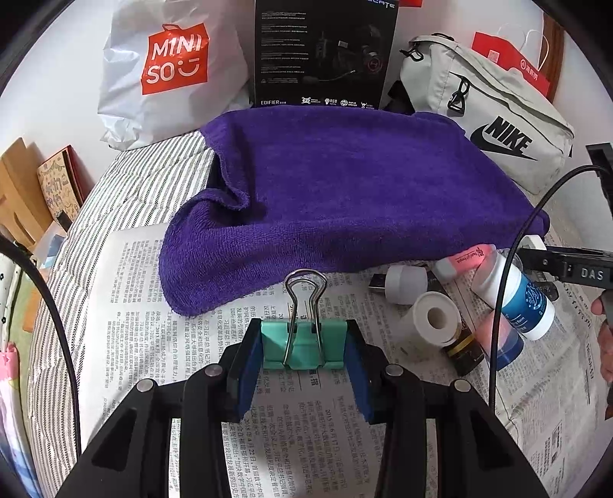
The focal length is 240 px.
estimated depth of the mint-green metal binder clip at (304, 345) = 11 centimeters
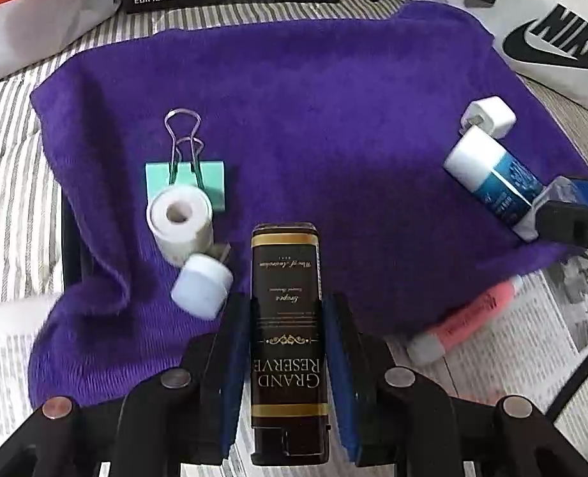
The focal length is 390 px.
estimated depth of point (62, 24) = 23 centimeters
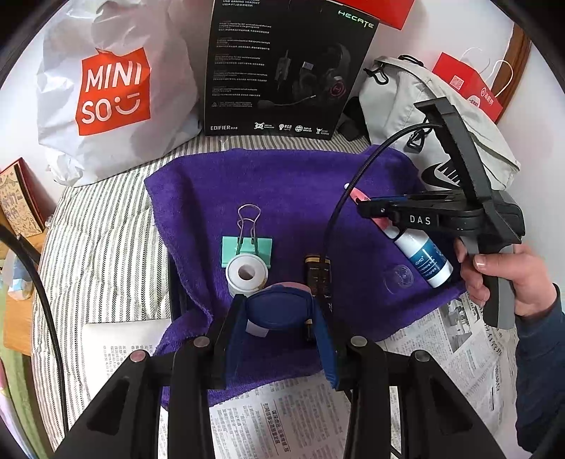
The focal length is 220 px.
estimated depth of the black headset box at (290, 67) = 21 centimeters
